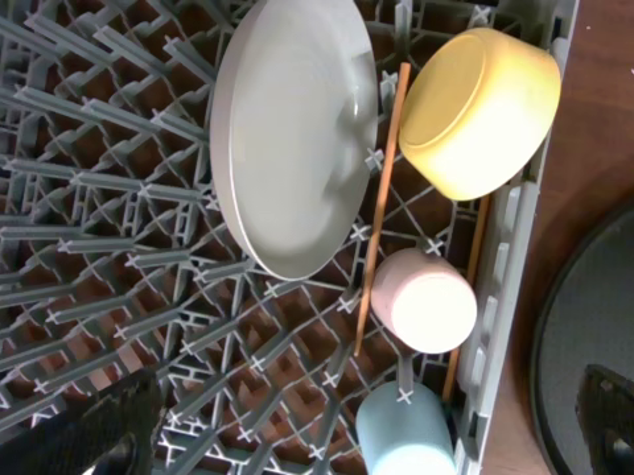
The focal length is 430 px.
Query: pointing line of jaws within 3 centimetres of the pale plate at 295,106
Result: no
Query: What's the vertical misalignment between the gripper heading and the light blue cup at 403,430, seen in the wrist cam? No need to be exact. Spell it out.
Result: down by eighteen centimetres
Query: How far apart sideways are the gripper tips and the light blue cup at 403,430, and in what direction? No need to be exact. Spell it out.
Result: right by two centimetres
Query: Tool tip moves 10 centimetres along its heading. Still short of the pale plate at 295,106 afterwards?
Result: yes
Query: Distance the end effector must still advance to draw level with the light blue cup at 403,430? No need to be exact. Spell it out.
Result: fourteen centimetres
